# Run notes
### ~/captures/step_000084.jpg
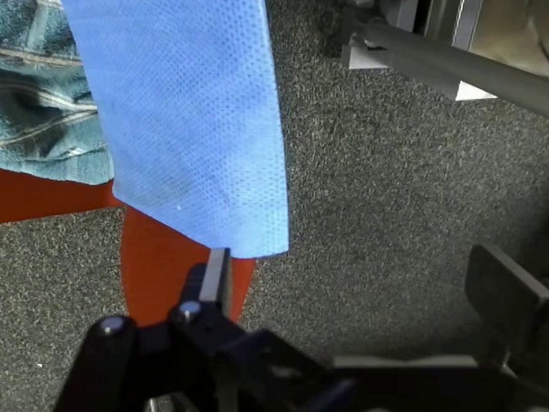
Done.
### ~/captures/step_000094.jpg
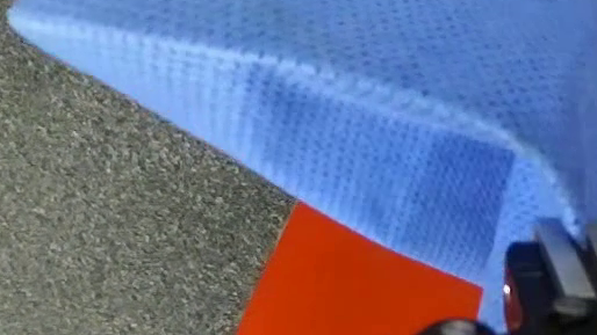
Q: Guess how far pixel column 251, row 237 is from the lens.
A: 137.0 cm
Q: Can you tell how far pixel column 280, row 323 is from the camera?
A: 77.7 cm
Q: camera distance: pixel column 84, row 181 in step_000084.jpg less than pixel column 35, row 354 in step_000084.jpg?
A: yes
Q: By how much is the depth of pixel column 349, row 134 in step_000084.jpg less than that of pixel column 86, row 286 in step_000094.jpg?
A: 48.6 cm
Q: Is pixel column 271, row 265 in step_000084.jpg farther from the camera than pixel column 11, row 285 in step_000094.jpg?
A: no
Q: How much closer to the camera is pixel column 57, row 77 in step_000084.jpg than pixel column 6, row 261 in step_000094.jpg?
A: 128.9 cm
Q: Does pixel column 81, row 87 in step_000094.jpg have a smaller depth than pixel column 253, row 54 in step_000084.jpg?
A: no
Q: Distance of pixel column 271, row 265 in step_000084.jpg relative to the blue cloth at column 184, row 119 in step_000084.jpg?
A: 106.9 cm
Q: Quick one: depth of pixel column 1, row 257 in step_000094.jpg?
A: 176.3 cm
